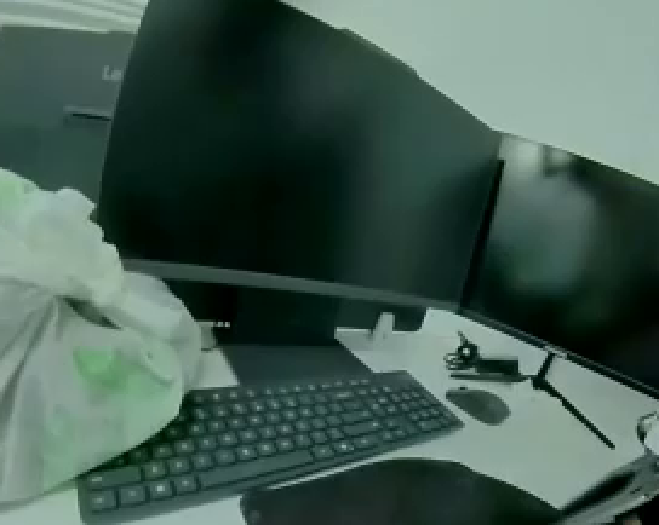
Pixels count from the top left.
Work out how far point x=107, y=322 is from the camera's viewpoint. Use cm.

26.7

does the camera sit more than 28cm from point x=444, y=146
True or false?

true

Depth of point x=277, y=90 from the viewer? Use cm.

42.0

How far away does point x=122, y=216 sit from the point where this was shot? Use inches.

14.5

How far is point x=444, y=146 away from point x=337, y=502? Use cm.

50.3

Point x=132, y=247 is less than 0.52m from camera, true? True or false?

true

